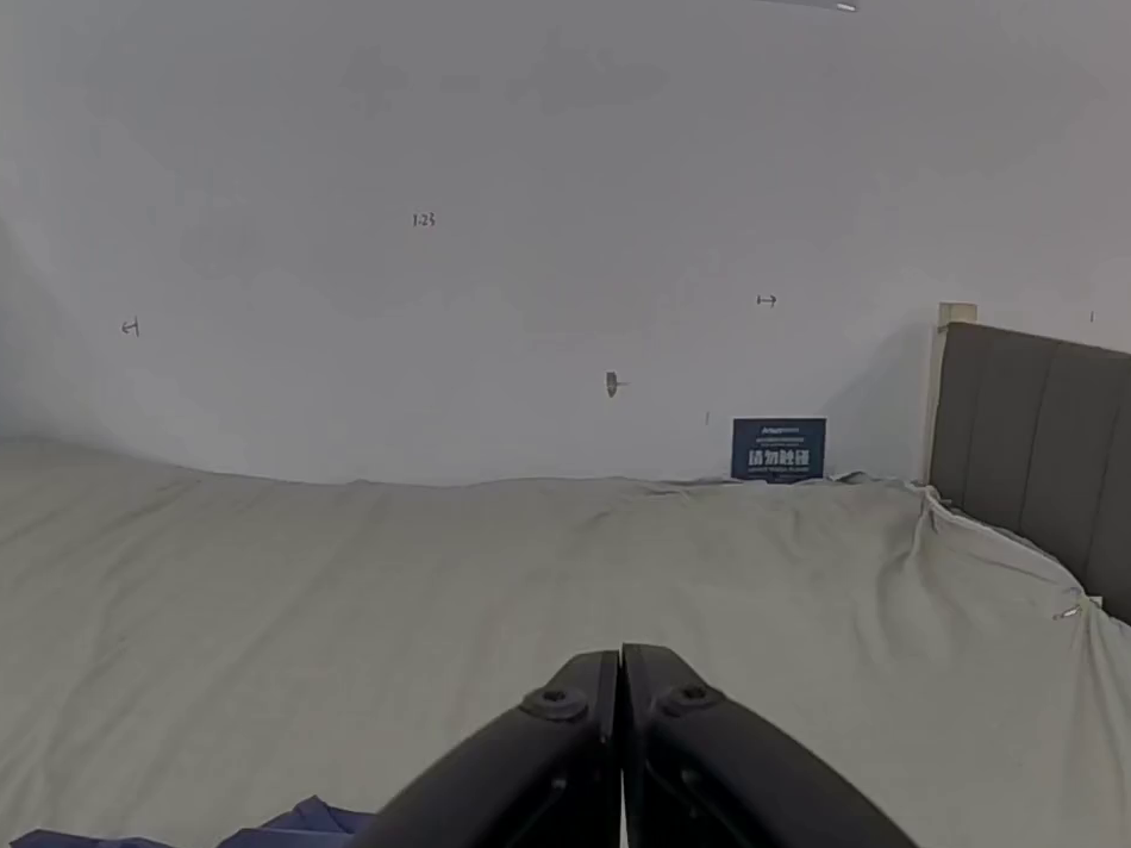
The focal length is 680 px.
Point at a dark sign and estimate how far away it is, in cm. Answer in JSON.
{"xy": [770, 450], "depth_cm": 122.0}
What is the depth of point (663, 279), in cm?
117.3
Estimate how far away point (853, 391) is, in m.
1.216
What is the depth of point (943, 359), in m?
1.109
